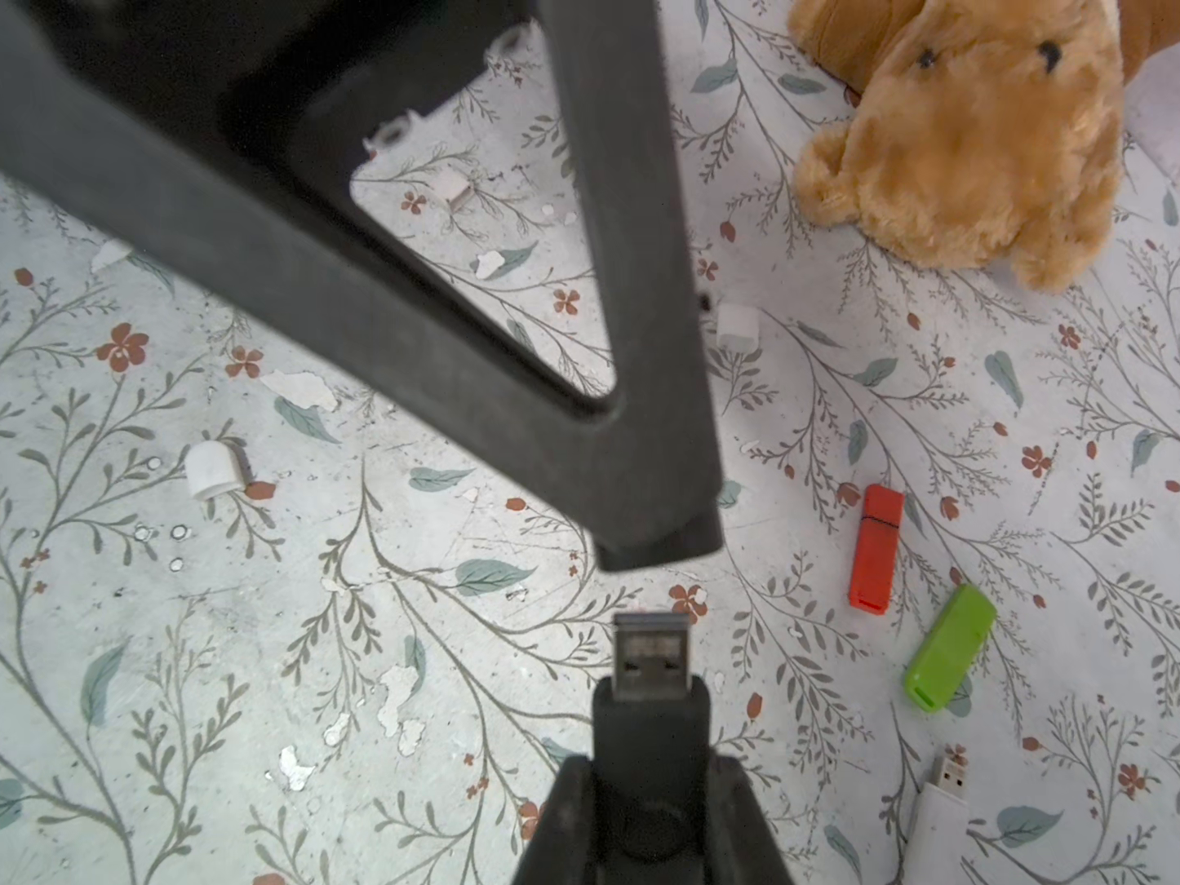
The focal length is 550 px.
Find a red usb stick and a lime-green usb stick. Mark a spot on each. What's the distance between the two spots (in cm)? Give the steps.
Red usb stick: at (877, 546), depth ≈ 25.2 cm
Lime-green usb stick: at (949, 648), depth ≈ 24.4 cm
Gap across the image ≈ 5.1 cm
Depth gap = 25.2 − 24.4 = 0.8 cm
Total distance = √(gap across the image² + depth gap²) = √(5.1² + 0.8²) = 5.2 cm
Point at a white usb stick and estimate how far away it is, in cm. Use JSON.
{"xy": [937, 836], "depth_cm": 22.1}
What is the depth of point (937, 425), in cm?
28.4
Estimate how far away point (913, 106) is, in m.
0.242
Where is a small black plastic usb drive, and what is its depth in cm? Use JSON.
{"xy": [652, 730], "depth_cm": 9.0}
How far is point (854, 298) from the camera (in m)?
0.296
